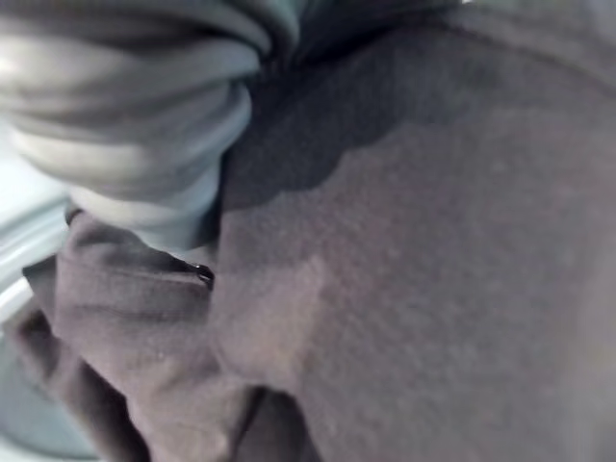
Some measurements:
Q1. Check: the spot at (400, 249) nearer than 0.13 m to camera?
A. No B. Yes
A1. B

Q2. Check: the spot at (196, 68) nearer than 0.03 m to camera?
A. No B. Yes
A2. A

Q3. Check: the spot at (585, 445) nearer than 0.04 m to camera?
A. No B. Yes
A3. A

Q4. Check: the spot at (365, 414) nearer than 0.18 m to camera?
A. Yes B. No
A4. A

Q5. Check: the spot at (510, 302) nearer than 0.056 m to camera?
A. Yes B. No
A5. B

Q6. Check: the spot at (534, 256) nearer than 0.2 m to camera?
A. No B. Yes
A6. B

